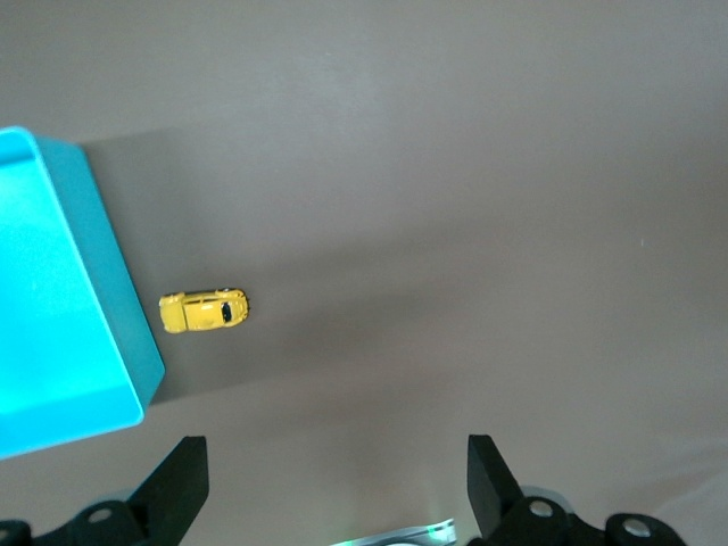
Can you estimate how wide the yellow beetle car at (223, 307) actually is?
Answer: Roughly 45 millimetres.
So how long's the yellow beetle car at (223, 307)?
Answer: Roughly 102 millimetres.
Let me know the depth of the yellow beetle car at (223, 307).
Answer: Maybe 515 millimetres.
